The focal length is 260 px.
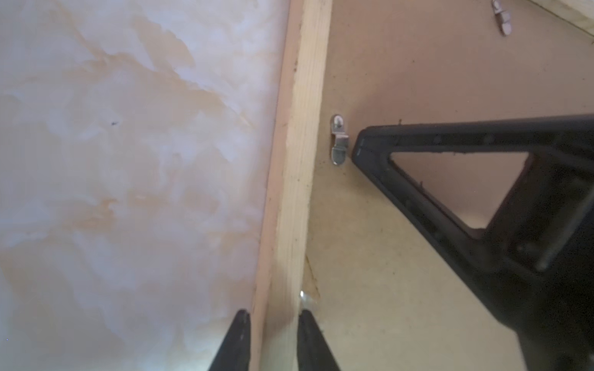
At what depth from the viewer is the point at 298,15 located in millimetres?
119

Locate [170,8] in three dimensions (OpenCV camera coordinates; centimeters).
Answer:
(-5.7, -7.5, 10.9)

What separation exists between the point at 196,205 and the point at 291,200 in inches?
1.66

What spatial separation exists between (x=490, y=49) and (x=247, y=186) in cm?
18.2

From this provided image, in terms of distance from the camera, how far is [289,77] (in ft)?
0.386

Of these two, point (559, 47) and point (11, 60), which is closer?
point (11, 60)

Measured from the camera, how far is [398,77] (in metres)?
0.151

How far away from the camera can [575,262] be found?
0.260ft

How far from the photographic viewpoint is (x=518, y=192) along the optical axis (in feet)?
0.294

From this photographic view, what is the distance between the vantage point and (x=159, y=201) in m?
0.105

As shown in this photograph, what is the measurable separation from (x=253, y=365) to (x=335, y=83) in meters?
0.127

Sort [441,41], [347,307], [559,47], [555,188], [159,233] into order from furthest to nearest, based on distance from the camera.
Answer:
[559,47]
[441,41]
[347,307]
[159,233]
[555,188]

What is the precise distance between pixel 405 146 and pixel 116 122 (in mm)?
120

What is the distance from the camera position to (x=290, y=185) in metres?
0.110

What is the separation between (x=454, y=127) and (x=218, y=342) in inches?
4.94

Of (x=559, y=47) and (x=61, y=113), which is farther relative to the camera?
(x=559, y=47)

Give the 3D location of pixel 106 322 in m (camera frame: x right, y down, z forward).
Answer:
(-0.075, 0.051, 0.096)

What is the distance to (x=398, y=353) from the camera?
147 mm

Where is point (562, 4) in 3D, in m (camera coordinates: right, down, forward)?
(0.187, -0.121, 0.201)

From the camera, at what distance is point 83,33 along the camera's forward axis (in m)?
0.095

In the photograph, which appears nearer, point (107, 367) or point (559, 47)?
point (107, 367)

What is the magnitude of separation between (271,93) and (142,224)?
0.081m

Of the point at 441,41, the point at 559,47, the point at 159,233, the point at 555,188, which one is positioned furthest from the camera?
the point at 559,47
